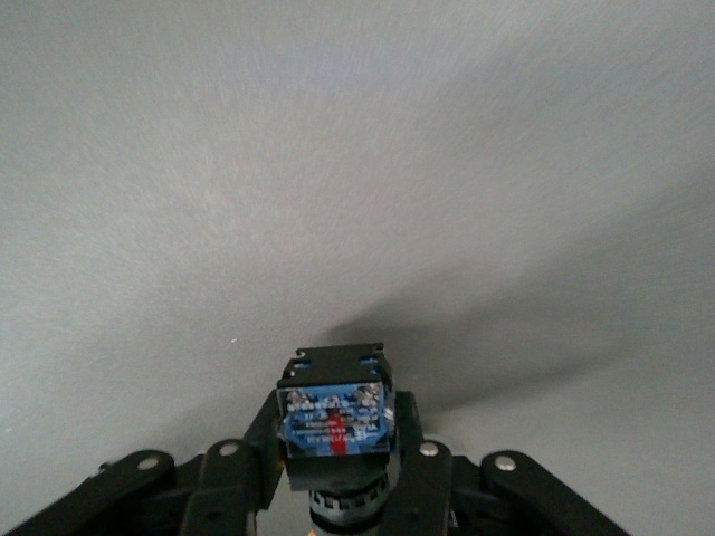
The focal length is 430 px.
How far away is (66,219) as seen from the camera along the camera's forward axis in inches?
6.76

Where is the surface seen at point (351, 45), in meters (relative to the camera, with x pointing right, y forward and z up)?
(-0.003, 0.145, 0.076)

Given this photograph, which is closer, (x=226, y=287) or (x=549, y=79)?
(x=549, y=79)

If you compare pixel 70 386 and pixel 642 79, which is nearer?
pixel 642 79

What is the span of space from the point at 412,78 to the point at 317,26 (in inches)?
1.44

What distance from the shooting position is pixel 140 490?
0.100 m

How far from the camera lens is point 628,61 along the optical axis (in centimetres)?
13.9

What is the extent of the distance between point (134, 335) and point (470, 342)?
0.462 feet

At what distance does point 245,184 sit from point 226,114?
0.026m

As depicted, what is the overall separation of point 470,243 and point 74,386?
0.185 metres

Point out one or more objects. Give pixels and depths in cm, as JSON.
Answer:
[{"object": "black-and-blue-bodied button", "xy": [334, 415], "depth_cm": 13.3}]

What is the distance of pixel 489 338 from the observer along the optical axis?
0.556 ft

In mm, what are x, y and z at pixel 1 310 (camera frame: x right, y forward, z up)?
(-156, 186, -18)

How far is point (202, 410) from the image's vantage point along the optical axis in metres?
0.191

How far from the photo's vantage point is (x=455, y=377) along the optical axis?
175mm

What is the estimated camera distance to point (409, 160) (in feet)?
0.505

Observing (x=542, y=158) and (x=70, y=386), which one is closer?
(x=542, y=158)

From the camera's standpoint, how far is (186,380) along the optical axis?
0.187 meters
